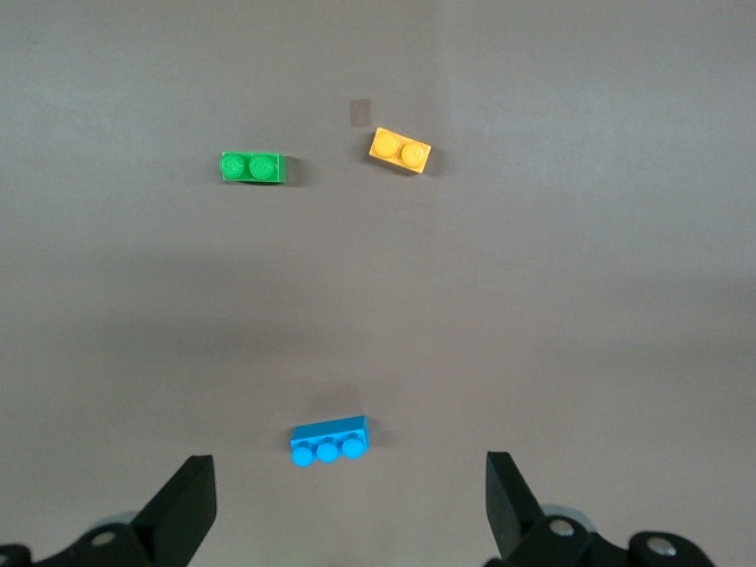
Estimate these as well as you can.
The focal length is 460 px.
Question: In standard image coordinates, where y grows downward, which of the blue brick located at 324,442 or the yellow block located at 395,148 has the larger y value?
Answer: the blue brick

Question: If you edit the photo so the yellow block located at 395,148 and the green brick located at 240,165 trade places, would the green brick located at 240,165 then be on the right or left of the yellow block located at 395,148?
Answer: right

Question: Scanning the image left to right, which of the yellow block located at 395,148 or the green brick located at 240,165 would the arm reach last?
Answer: the yellow block

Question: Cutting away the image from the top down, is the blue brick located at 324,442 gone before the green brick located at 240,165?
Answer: no

